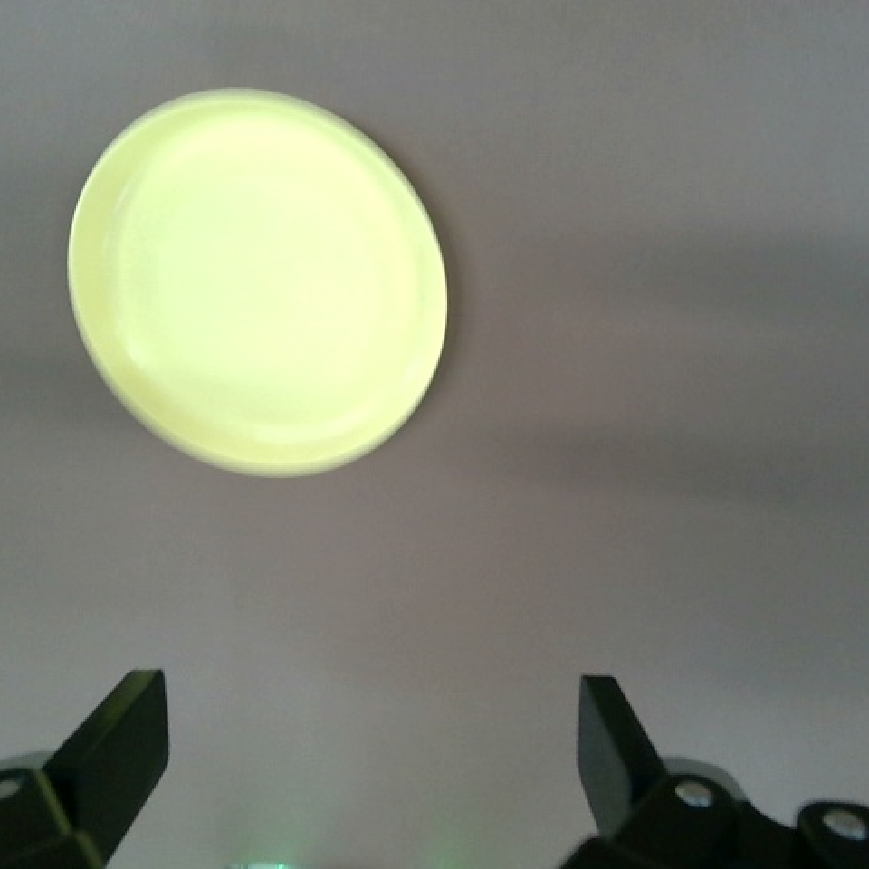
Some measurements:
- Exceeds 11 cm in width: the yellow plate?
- Yes
